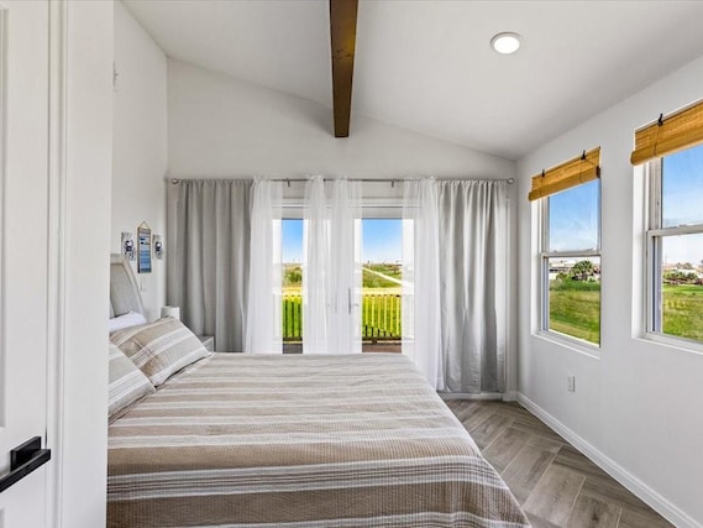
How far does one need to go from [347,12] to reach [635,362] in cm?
254

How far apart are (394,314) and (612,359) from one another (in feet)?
6.05

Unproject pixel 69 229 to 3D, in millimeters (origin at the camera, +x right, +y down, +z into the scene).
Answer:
(-638, -78, 868)

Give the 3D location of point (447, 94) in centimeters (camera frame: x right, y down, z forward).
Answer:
(73, -130, 302)

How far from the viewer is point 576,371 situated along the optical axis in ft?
9.59

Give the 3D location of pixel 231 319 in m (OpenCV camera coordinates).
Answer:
(-1.16, 0.54, 3.74)

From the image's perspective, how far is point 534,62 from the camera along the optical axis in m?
2.40

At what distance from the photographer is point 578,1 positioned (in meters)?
1.89

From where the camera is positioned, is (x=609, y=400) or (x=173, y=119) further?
(x=173, y=119)

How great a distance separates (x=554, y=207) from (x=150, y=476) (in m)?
3.45

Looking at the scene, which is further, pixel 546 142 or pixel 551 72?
pixel 546 142

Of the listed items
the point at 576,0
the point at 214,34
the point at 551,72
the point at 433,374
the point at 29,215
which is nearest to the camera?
the point at 29,215

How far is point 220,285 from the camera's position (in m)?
3.69

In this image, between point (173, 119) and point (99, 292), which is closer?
point (99, 292)

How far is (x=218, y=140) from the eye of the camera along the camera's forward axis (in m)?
3.77

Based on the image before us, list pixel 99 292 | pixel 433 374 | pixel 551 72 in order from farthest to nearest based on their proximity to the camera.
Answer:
pixel 433 374
pixel 551 72
pixel 99 292

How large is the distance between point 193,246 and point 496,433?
3.08m

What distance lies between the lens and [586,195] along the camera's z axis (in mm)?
2990

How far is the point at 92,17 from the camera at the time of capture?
944 mm

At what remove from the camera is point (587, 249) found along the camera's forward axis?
2.97m

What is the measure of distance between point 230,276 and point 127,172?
1.25 meters

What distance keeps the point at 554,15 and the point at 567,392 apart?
2.53 meters

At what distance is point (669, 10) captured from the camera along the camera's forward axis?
177 cm
